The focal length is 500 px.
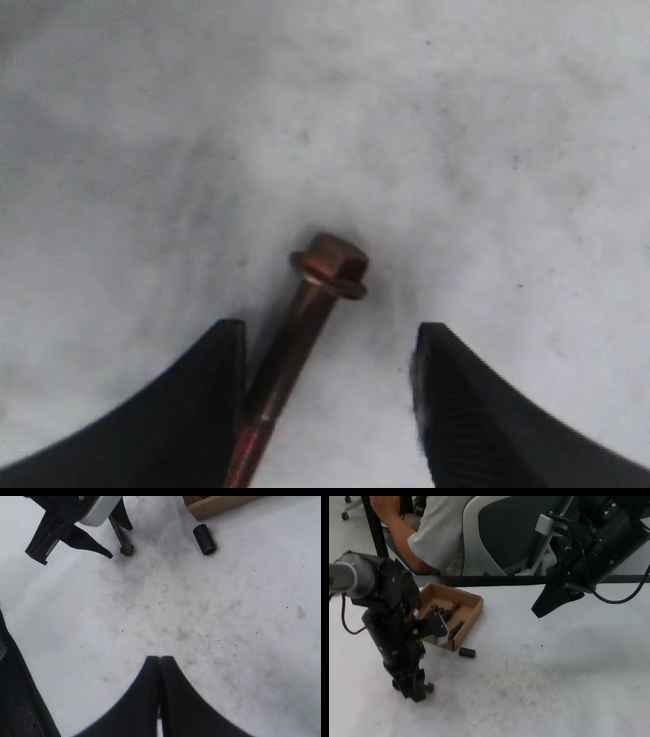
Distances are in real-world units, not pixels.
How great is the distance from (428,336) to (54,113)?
9.7 cm

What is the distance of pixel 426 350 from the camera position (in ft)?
0.359

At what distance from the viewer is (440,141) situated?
133 mm

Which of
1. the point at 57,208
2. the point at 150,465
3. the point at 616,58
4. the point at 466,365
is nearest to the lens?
the point at 150,465

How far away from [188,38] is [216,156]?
27mm

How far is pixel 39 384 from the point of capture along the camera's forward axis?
12.3 cm

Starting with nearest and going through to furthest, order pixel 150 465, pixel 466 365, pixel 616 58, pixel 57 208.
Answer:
pixel 150 465 < pixel 466 365 < pixel 57 208 < pixel 616 58

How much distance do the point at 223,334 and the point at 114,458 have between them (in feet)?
0.137

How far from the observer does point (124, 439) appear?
0.068 meters

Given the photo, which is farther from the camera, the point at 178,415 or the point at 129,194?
the point at 129,194

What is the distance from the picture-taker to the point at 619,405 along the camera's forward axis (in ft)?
0.533

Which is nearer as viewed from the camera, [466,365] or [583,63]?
[466,365]

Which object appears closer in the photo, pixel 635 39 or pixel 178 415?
pixel 178 415

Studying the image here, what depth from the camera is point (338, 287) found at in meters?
0.123

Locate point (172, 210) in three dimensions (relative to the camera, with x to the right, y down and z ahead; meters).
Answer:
(-0.037, -0.003, 0.122)

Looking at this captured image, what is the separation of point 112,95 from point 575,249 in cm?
13.1

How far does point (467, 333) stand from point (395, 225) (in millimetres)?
40

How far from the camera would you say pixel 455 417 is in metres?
0.092

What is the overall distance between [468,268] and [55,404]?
11.3cm

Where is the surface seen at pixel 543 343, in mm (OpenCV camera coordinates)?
(66, 37, 152)

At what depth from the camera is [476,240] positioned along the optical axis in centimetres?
14.1

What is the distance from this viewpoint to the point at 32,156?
0.114 metres

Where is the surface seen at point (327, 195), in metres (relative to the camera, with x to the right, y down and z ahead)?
(0.000, -0.007, 0.130)
